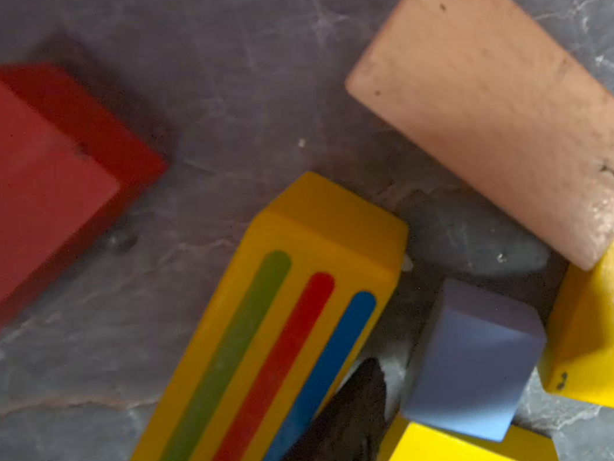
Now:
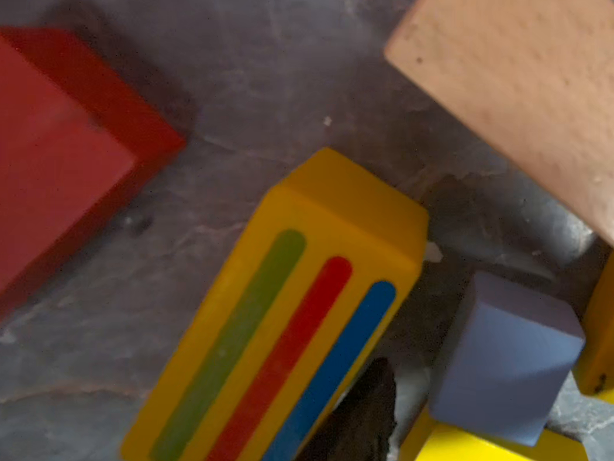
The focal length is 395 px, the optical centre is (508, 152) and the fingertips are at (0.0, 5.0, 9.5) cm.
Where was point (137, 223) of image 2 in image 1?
[121, 242]
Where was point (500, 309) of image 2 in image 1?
[467, 314]
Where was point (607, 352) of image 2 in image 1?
[568, 351]
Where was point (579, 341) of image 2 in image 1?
[542, 342]
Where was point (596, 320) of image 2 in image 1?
[559, 322]
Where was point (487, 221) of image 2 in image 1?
[455, 231]
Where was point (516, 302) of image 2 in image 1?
[481, 307]
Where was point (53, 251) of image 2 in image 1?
[41, 271]
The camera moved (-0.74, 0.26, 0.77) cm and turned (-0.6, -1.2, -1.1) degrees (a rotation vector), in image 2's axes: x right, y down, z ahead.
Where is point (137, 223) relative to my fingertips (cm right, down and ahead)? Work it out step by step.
Match in image 1: (121, 242)
Lens distortion: small
Without the rotation = (121, 242) rotated by (0.6, 1.2, 1.1) degrees = (136, 229)
Shift in y = 229 − 223 = 6 px, too small to triangulate
Depth by eye ≈ 8.9 cm
Right of the camera = (x − centre x) × depth / focal length = (137 − 508) × 8.9 / 395 = -8.4 cm
Down from the camera = (y − centre y) × depth / focal length = (223 − 152) × 8.9 / 395 = 1.6 cm
From the fingertips = (right, down, depth) − fingertips = (-8.4, 1.6, 8.9) − (0.0, 5.0, 9.5) = (-8.4, -3.4, -0.6) cm
Would the fingertips close on that exact spot? no
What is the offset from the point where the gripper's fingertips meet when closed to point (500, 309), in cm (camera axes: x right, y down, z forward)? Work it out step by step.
Match in image 1: (467, 314)
Lens distortion: small
Without the rotation = (467, 314) rotated by (0.6, 1.2, 1.1) degrees = (472, 308)
Shift in x = 472 − 500 = -28 px
Pixels from centre = 472 − 508 = -36 px
Depth = (focal length × move right − pixels from centre × move ahead) / shift = (395 × (-0.74) − (-36) × 0.77) / (-28) = (-292.3 − (-27.72)) / (-28) = -264.58 / (-28) = 9.4 cm
Right of the camera ≈ -0.2 cm
Down from the camera ≈ 3.5 cm
From the fingertips = (right, down, depth) − fingertips = (-0.2, 3.5, 9.4) − (0.0, 5.0, 9.5) = (-0.2, -1.5, -0.1) cm
Would the fingertips close on that exact spot? maybe
